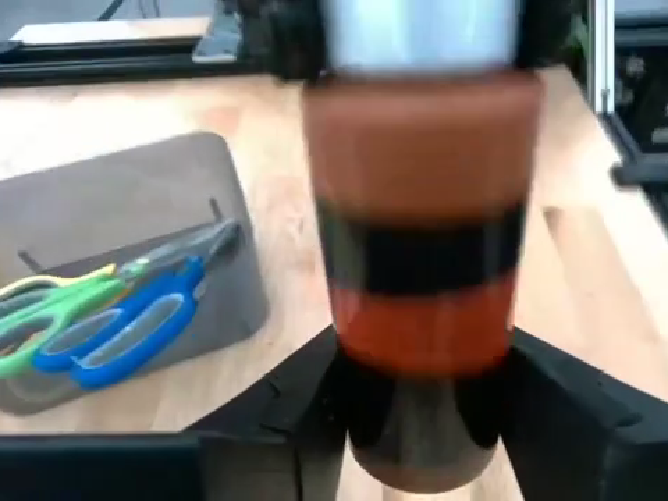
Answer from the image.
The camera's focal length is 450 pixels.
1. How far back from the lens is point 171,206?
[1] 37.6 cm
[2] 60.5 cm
1
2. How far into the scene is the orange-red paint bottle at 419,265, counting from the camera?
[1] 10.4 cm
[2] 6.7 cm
2
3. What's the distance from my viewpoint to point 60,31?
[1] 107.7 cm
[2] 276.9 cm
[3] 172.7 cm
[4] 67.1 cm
4
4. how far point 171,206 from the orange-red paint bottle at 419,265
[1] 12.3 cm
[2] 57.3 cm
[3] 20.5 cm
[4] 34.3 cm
4
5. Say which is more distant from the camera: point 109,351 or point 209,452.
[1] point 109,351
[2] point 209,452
1
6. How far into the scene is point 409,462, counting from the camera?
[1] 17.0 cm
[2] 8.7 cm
2
